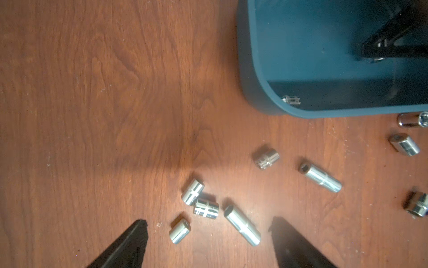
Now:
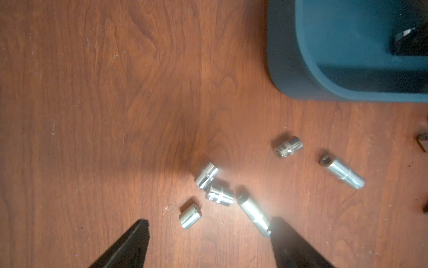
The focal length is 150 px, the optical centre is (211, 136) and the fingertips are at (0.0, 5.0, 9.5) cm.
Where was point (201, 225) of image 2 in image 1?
[191, 239]
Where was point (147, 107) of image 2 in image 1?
[134, 133]
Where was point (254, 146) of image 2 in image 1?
[235, 160]
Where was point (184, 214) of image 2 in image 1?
[174, 230]
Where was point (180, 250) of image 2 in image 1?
[173, 264]
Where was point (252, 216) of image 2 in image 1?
[238, 227]
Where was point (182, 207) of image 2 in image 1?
[172, 223]
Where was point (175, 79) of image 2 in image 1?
[158, 106]
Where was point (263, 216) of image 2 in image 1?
[248, 225]
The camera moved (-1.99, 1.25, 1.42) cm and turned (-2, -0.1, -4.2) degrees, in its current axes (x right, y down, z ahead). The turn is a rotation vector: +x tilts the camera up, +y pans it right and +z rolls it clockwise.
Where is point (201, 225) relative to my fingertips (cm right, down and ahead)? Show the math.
Match in image 1: (191, 239)
Lens distortion: small
Without the rotation = (191, 239) rotated by (2, 0.1, 4.2) degrees = (185, 230)
Disparity in x = 185 − 201 = -16 px
Pixels from centre = 185 − 211 = -26 px
Depth = (focal length × move right − pixels from centre × move ahead) ÷ disparity = (150 × (-1.99) − (-26) × 1.42) ÷ (-16) = (-298.5 − (-36.92)) ÷ (-16) = -261.58 ÷ (-16) = 16.3 cm
Right of the camera ≈ -1.1 cm
Down from the camera ≈ 9.1 cm
Offset = (right, down, depth) − fingertips = (-1.1, 9.1, 16.3) − (0.0, 5.0, 9.5) = (-1.1, 4.1, 6.8) cm
If I closed now, would that point be between the fingertips? no
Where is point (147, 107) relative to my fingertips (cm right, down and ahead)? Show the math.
Match in image 1: (134, 133)
Lens distortion: small, but non-square pixels can throw off triangulation
Estimated depth ≈ 15.6 cm
Right of the camera ≈ -6.6 cm
Down from the camera ≈ -2.8 cm
Offset = (right, down, depth) − fingertips = (-6.6, -2.8, 15.6) − (0.0, 5.0, 9.5) = (-6.6, -7.8, 6.1) cm
If I closed now, would that point be between the fingertips? no
